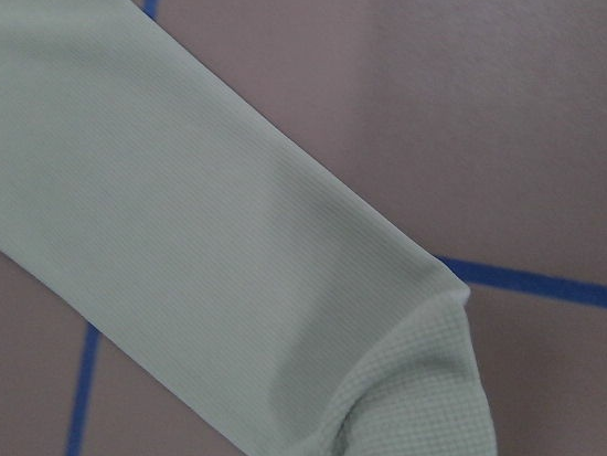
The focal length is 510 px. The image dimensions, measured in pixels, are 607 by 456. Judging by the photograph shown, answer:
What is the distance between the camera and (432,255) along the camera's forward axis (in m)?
0.250

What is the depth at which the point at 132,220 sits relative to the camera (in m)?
0.289

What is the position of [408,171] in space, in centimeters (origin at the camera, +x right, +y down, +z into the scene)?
(5.3, -2.8, 25.6)

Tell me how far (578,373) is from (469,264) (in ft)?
0.222

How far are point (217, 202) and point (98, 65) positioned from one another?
0.115 meters

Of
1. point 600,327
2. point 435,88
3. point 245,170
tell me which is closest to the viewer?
point 600,327

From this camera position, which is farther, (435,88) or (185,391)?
(185,391)

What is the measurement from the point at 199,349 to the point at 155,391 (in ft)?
0.119

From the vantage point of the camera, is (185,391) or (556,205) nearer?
(556,205)

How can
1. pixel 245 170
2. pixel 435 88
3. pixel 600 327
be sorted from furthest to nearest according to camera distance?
pixel 245 170 > pixel 435 88 > pixel 600 327

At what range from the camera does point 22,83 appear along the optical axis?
0.314 meters

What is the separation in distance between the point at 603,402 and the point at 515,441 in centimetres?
4.2

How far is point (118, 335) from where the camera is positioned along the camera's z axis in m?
0.288

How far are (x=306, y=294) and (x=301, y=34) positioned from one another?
0.453 feet

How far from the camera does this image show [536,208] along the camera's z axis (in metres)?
0.241

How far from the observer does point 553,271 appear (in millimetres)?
238

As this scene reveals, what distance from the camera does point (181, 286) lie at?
279 mm

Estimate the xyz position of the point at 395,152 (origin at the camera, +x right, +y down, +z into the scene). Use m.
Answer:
(0.046, -0.038, 0.258)

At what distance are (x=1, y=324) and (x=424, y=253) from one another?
9.98 inches

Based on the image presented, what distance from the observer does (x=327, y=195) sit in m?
0.264

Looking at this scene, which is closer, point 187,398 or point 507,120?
point 507,120

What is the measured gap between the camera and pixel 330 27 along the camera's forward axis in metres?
0.270

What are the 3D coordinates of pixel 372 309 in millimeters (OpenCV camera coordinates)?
(34, 41, 254)
